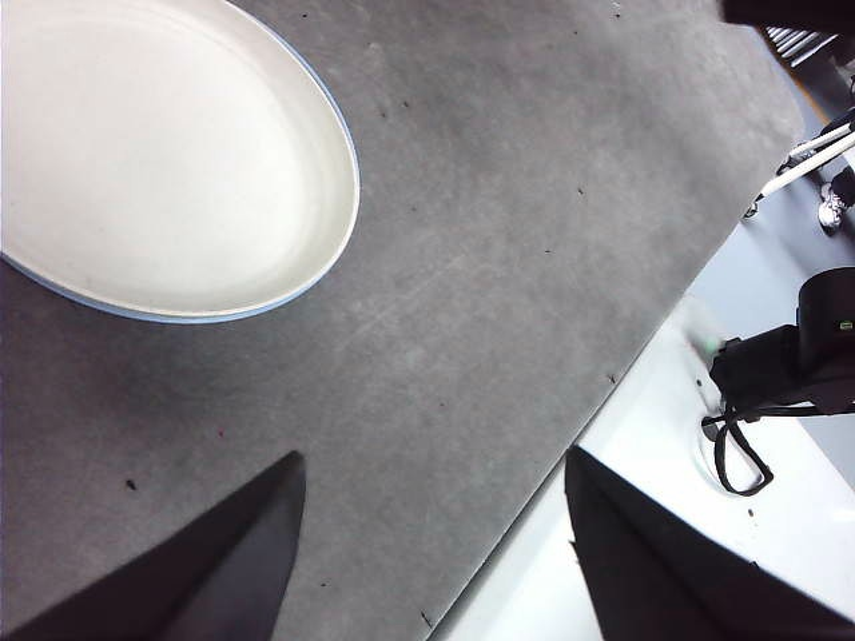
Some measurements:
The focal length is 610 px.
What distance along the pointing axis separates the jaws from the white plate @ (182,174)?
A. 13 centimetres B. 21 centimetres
B
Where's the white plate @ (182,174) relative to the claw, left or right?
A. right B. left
B
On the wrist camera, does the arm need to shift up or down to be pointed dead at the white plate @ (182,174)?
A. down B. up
B
